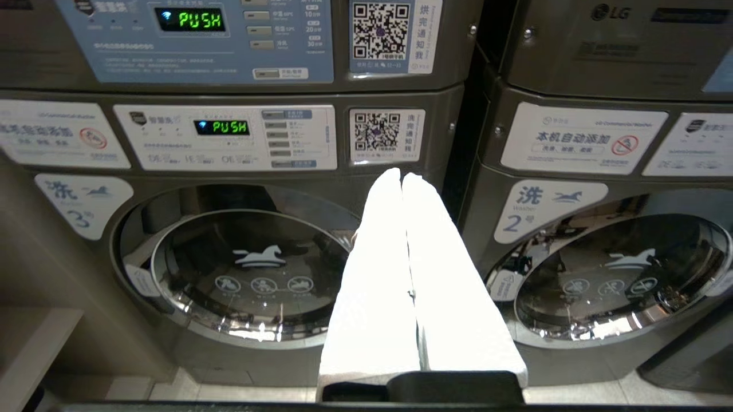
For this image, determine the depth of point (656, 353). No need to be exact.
1127 mm

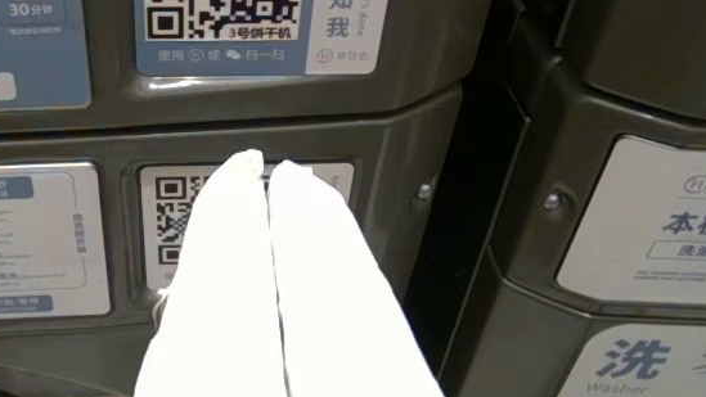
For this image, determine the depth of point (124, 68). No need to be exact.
335 mm

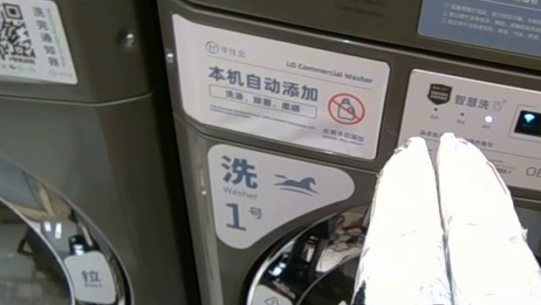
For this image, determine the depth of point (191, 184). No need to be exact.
643 mm

